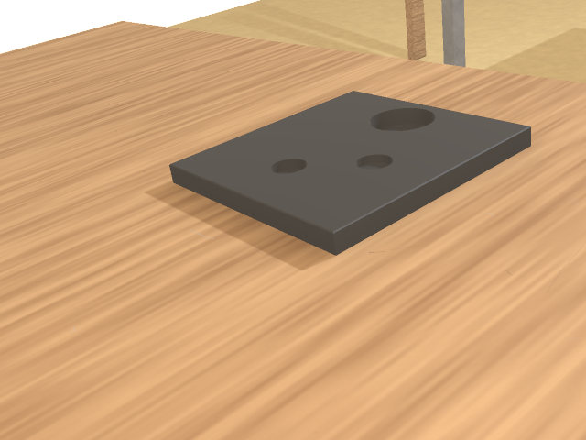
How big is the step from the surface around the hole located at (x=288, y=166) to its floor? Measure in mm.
~5 mm

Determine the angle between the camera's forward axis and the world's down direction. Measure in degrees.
~63 deg

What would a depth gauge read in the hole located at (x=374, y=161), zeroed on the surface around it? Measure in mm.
~4 mm

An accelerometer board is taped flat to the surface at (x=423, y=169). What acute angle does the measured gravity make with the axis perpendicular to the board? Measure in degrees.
~0 deg

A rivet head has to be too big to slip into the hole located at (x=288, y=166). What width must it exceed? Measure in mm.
~17 mm

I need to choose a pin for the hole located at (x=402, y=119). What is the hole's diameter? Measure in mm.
~33 mm

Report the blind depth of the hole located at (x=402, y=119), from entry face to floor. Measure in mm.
~8 mm

